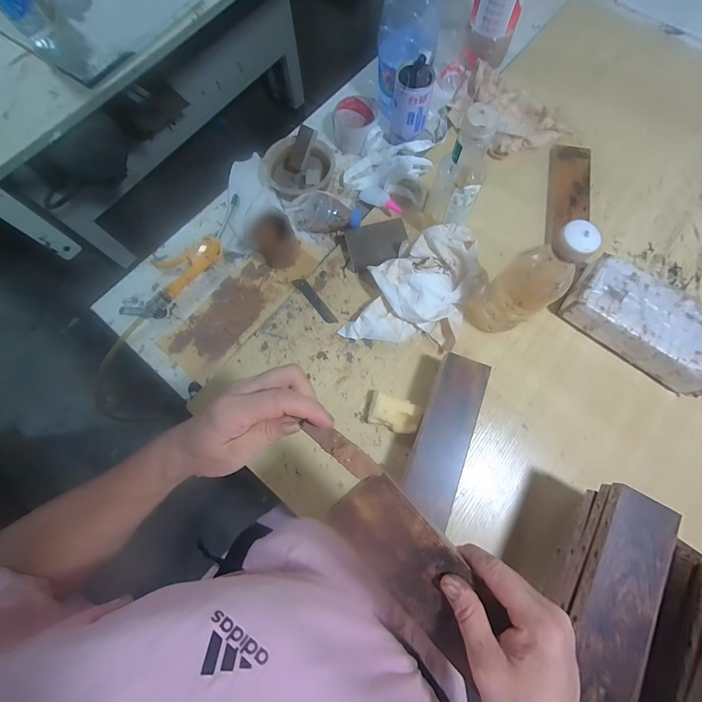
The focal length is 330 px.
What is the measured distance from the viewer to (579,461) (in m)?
0.462

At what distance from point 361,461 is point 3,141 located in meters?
0.925

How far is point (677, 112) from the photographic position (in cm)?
64.3

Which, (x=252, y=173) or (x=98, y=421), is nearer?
(x=252, y=173)

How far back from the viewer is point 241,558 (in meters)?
0.388

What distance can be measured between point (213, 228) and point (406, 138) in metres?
0.392

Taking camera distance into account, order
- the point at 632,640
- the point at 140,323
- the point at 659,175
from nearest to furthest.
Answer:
the point at 632,640
the point at 140,323
the point at 659,175

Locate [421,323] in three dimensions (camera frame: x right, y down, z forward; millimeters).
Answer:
(110, -44, 513)

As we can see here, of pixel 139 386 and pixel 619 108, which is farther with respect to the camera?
pixel 139 386

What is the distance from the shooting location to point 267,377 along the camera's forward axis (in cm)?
26.1

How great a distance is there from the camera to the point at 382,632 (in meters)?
0.299

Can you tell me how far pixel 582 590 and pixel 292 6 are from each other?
193.3 centimetres

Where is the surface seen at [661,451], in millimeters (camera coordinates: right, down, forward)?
(440, 143, 466)

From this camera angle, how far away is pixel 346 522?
25.9 cm

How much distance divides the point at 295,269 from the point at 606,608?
0.576 meters

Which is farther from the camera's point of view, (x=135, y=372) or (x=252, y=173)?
(x=135, y=372)

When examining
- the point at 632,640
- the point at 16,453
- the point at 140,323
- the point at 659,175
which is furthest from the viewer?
the point at 16,453

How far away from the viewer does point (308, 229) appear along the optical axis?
1.842 feet

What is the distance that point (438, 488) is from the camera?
0.397 metres

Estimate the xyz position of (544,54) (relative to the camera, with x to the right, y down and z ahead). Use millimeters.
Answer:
(407, -624, 692)

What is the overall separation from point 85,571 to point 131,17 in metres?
1.072

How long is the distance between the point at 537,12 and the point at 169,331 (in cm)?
99.5

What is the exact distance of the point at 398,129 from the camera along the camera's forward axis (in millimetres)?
591
